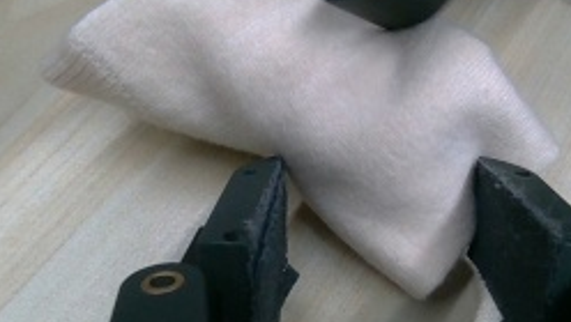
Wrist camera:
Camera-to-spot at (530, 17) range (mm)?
141

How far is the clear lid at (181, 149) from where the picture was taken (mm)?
no clear lid in this image

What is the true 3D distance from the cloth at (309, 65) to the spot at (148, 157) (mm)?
48

